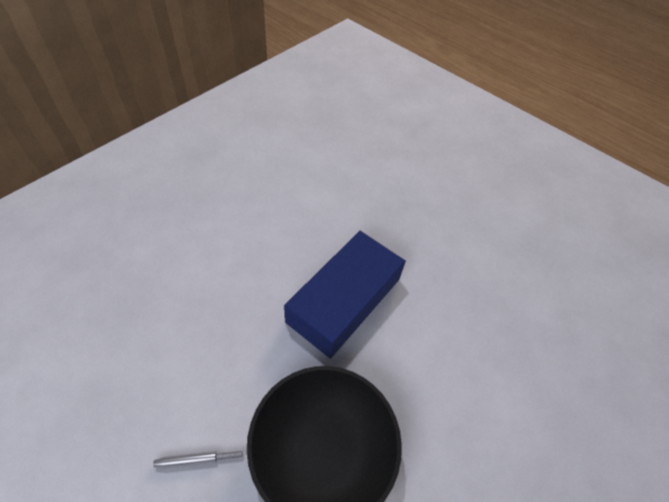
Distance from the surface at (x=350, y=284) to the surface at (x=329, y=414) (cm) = 9.9cm
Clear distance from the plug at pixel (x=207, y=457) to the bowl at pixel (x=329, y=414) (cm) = 1.6cm
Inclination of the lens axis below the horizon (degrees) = 55°
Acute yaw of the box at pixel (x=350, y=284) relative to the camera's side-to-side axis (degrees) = 51°
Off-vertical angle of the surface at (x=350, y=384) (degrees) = 26°
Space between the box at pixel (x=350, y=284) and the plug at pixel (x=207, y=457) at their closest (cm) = 9.2cm
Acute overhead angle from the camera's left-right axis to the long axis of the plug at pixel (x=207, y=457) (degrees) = 7°
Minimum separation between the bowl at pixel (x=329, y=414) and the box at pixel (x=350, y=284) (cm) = 1.7cm
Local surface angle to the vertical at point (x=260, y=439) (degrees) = 30°
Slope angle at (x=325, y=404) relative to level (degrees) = 32°
